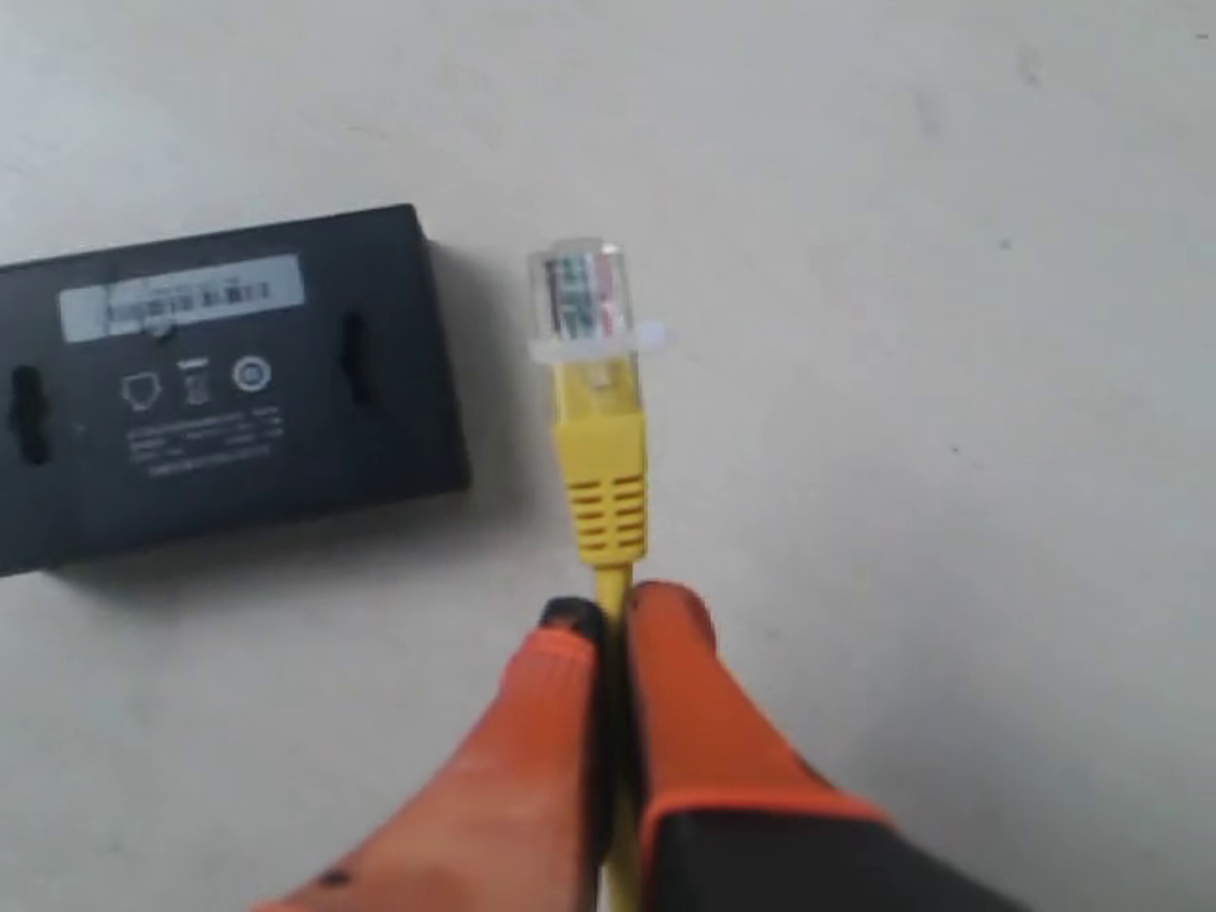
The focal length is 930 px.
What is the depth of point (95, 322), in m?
0.157
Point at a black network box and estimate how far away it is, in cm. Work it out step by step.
Pixel: (255, 375)
Edge pixels: (182, 240), (236, 526)
Size in the image = sqrt((236 - 182)^2 + (526 - 240)^2) = 291 px
Actual size ≈ 4.9 cm
Distance = focal length * actual size / size in the image = 930 * 4.9 / 291 = 15.7 cm
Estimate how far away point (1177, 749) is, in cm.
19.5
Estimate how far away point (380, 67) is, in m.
0.193
